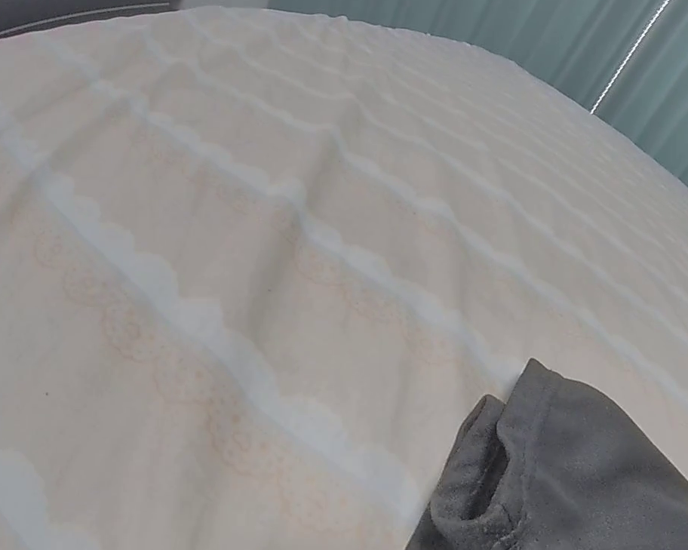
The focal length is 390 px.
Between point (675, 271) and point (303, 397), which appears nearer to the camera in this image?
point (303, 397)

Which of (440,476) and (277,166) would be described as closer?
(440,476)

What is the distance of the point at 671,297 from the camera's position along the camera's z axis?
0.258m

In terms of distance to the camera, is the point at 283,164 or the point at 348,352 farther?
the point at 283,164

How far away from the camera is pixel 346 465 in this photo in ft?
0.361

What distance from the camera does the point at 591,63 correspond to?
48.00 inches

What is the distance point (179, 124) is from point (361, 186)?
4.55 inches

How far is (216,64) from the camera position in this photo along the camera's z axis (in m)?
0.332

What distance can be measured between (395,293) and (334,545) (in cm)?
10.8

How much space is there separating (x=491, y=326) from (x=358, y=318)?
63 mm

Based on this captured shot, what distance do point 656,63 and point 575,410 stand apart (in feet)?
5.177

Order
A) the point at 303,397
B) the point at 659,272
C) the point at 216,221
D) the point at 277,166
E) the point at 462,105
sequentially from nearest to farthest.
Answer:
1. the point at 303,397
2. the point at 216,221
3. the point at 277,166
4. the point at 659,272
5. the point at 462,105

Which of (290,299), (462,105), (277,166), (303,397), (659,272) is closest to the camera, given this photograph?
(303,397)

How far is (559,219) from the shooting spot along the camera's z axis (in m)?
0.290

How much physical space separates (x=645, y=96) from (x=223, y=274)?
5.261 ft

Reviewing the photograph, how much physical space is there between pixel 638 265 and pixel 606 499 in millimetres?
258

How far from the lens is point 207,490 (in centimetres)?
9.8

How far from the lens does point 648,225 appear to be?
0.375m

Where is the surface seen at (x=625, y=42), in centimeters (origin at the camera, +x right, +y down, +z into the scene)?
(89.4, -90.4, 111.1)

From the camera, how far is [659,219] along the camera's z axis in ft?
1.393

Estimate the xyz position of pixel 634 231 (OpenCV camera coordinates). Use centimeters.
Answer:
(29.2, -6.2, 34.1)

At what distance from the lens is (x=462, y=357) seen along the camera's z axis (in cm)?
15.3

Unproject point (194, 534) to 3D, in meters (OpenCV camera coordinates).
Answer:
(-0.043, 0.063, 0.089)
